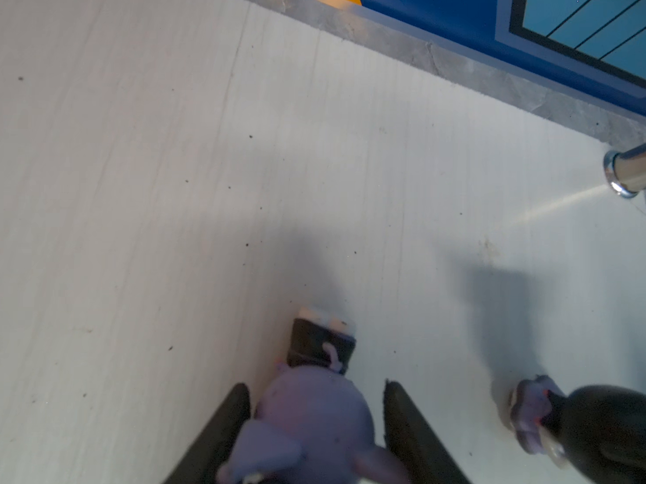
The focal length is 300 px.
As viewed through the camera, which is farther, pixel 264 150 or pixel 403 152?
pixel 403 152

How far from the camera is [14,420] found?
0.284ft

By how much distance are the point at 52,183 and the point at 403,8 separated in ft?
1.001

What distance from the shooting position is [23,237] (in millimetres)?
94

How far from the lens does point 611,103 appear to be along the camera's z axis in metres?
0.355

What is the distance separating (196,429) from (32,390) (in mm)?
50

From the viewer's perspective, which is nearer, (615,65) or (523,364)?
(523,364)

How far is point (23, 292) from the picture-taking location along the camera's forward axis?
0.092 meters

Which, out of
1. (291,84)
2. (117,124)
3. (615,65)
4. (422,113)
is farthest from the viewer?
(615,65)

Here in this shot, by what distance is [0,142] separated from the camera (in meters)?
0.096

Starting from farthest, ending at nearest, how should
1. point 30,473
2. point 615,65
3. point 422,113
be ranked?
point 615,65
point 422,113
point 30,473

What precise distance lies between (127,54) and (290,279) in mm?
107

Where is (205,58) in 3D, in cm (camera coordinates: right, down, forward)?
(-5.1, -7.4, 12.3)

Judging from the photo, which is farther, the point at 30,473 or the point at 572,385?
the point at 572,385

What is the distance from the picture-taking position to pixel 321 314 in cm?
11.6

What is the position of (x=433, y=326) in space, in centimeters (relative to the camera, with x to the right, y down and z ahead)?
(4.9, 3.5, 13.4)

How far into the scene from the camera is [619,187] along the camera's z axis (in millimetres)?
191

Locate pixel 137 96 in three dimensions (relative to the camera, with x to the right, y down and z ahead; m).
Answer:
(-0.073, -0.054, 0.112)

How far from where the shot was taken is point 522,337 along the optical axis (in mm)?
148

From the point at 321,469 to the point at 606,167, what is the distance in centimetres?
23.8

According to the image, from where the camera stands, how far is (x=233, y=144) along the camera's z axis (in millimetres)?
121

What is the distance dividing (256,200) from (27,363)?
0.086m

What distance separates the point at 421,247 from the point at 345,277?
0.134 ft
